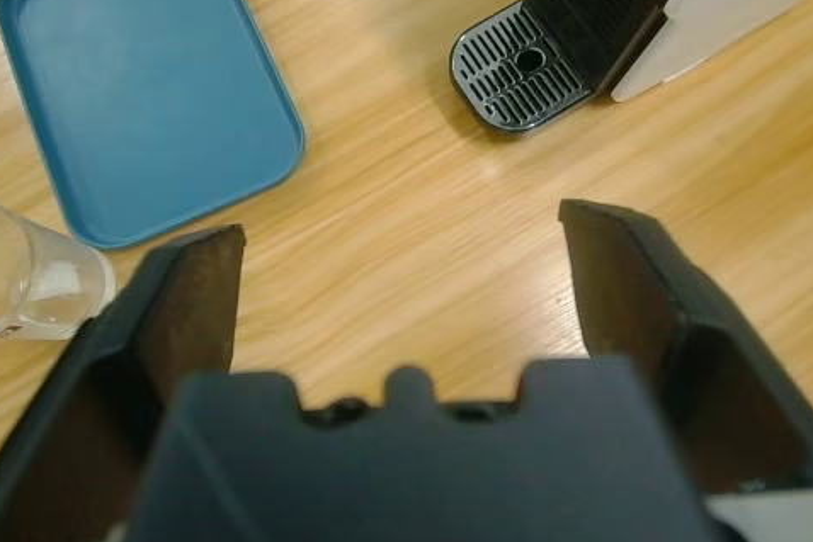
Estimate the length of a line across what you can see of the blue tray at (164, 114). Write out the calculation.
True size ~ 17.2 cm
Edge pixels: (31, 123), (258, 30)
Apparent size = sqrt((258 - 31)**2 + (123 - 30)**2) = 245 px
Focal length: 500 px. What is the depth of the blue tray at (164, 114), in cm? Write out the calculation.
Distance from the camera = focal length * true size / apparent size = 500 * 17.2 / 245 = 35.1 cm
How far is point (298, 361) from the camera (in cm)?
33.1
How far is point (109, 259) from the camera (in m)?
0.342
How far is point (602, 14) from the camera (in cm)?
29.2
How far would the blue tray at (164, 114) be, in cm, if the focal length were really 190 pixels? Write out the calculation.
Distance from the camera = focal length * true size / apparent size = 190 * 17.2 / 245 = 13.3 cm
